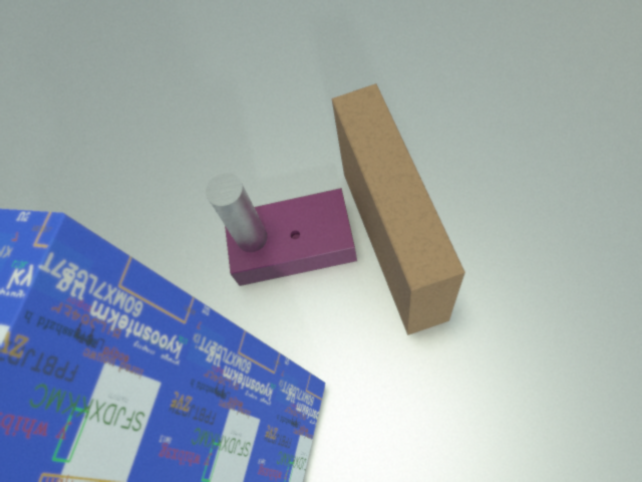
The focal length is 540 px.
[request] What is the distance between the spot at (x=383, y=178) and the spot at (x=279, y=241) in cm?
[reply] About 9.0 centimeters.
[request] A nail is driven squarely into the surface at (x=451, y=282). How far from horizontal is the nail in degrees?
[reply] About 0 deg.
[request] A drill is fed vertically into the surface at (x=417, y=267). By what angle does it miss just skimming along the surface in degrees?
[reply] About 90 deg.
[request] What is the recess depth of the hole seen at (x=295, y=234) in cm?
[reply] About 0.6 centimeters.
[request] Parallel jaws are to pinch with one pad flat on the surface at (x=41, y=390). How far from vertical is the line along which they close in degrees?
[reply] About 76 deg.
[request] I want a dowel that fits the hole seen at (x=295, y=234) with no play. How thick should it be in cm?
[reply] About 0.6 centimeters.
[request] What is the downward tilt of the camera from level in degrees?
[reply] About 65 deg.
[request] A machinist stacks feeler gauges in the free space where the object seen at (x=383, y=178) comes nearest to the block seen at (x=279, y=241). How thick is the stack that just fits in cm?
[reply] About 0.7 centimeters.
